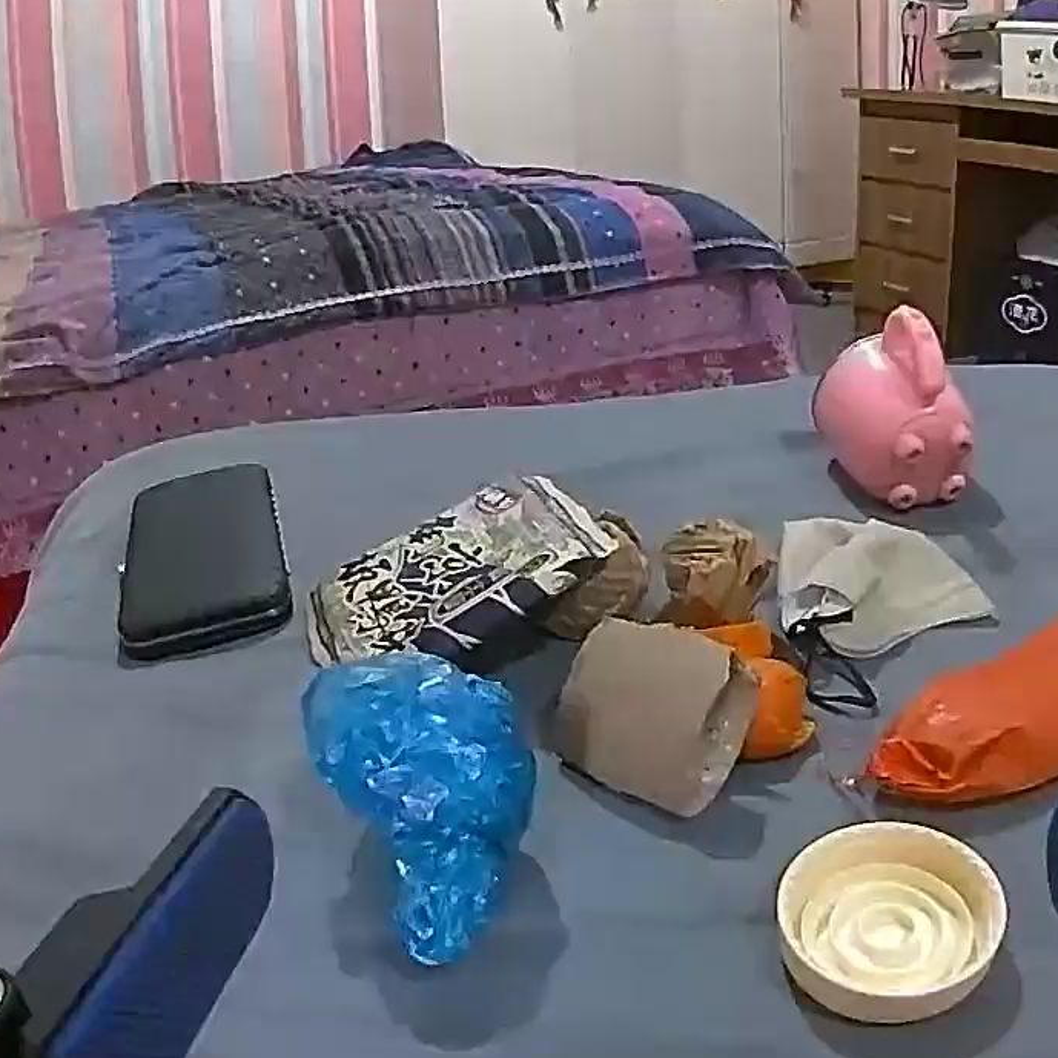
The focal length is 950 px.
(1) How broad is the pink piggy bank (metres)? Format: JSON
Solution: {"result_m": 0.073}
(2) Which has more distance from the camera: the black wallet or the orange bag at [1008, 722]? Format: JSON
Solution: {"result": "black wallet"}
(3) The orange bag at [1008, 722] from the pink piggy bank at [888, 410], distance (metres)? Format: JSON
Solution: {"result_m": 0.212}
